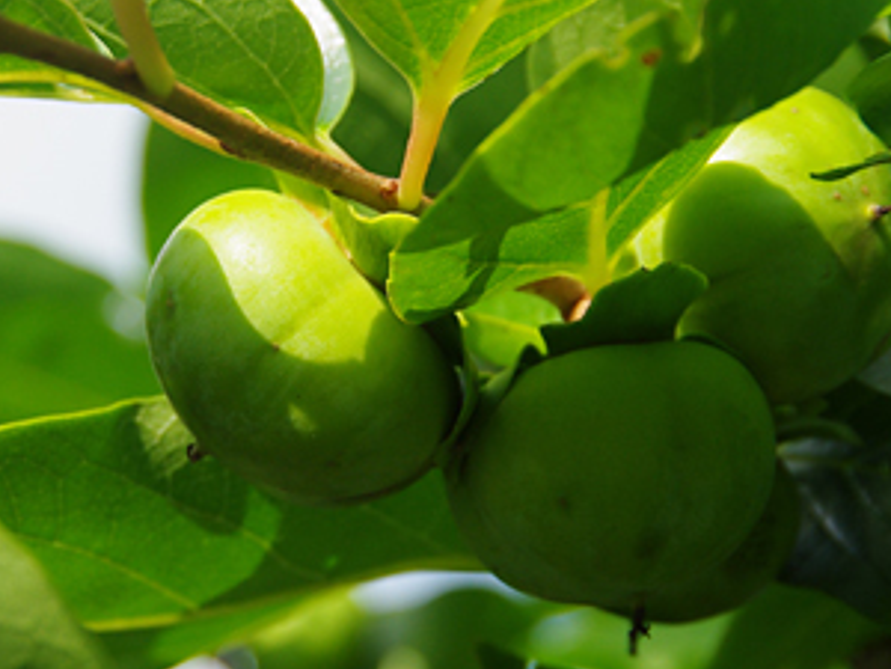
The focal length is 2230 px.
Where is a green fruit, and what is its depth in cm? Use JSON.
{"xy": [616, 471], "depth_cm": 32.0}
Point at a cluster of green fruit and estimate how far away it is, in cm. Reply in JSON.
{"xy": [583, 417], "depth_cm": 32.2}
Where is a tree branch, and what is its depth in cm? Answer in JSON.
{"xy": [132, 87], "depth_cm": 30.5}
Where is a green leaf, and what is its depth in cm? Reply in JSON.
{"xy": [176, 521], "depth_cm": 38.4}
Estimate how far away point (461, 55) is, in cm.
32.5
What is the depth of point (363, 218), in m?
0.324
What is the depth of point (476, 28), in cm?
32.0
